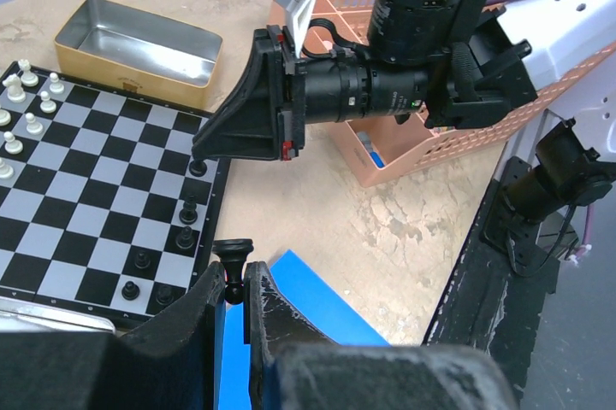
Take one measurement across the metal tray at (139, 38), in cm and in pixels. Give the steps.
True size ≈ 19.3 cm
Opposite edges: (70, 19), (214, 62)
Size in the image = √((214 − 70)² + (62 − 19)²) = 150 px
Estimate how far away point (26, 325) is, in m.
0.315
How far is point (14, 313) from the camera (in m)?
0.317
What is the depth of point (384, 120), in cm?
49.5
